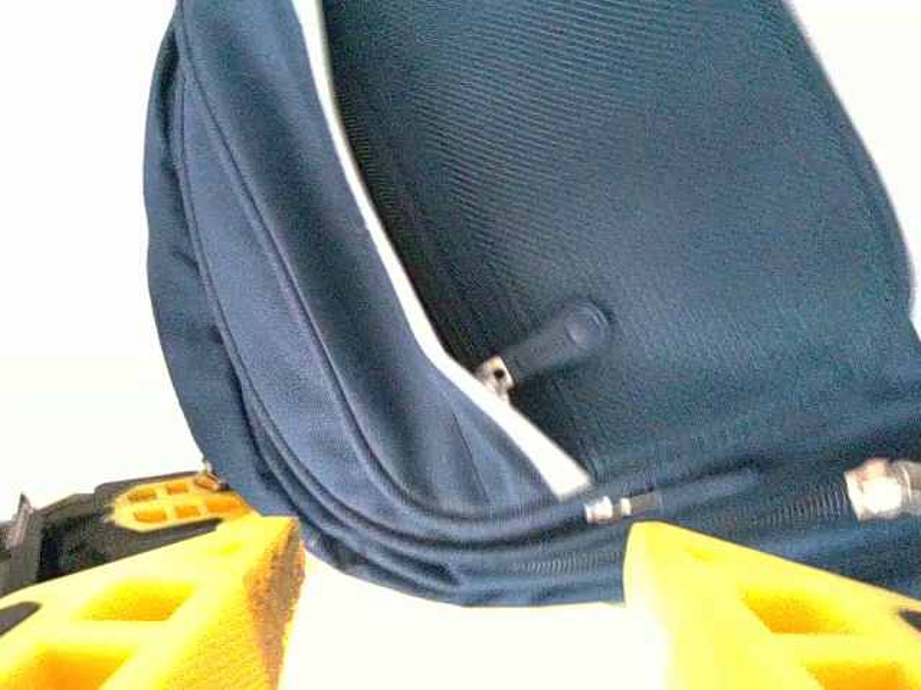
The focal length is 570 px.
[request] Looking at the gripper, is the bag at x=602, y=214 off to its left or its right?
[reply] right
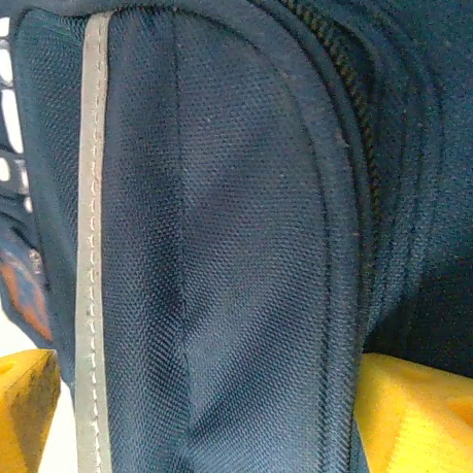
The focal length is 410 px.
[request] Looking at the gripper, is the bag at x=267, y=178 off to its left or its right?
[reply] right
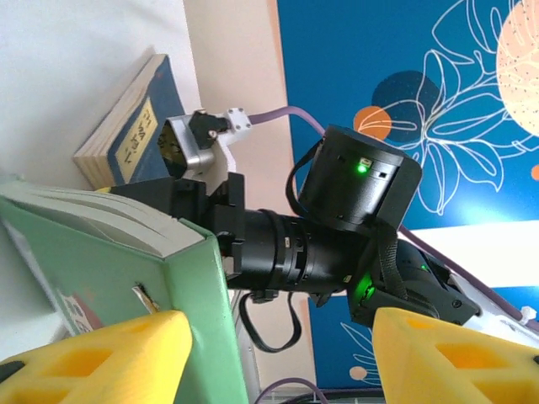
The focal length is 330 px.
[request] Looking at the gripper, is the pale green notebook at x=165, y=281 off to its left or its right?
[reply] left
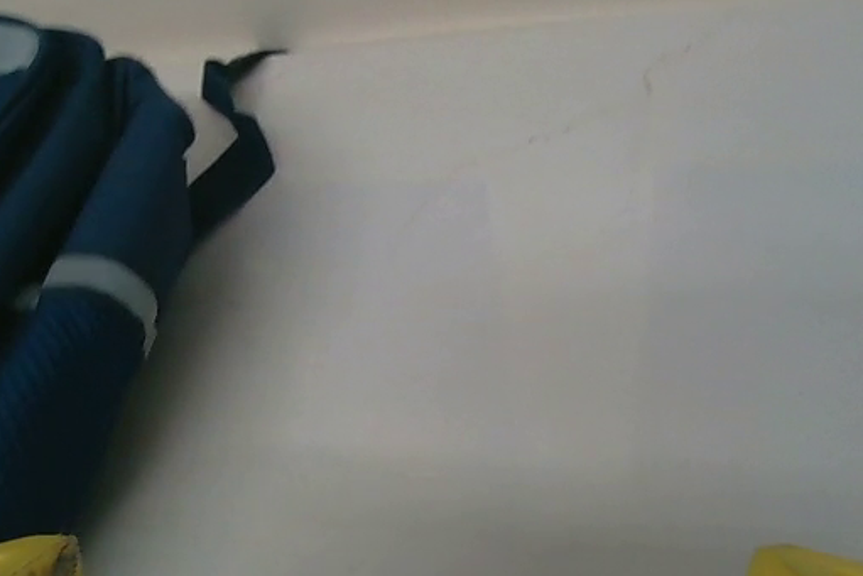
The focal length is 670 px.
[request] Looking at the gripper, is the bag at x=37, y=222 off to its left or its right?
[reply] left
